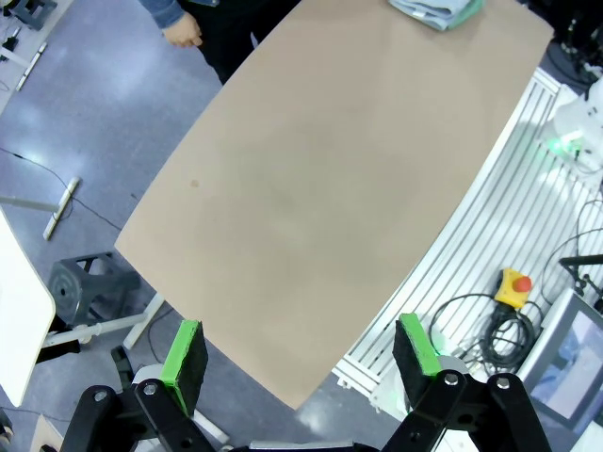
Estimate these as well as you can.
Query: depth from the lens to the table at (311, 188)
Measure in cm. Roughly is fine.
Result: 72 cm.
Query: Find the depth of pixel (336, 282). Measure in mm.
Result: 691 mm.
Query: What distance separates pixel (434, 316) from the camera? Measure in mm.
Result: 773 mm.
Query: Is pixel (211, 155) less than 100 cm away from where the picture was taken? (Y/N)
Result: Y.
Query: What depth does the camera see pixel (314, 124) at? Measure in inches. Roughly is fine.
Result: 29 in.
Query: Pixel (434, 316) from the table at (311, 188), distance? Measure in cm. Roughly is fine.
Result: 43 cm.
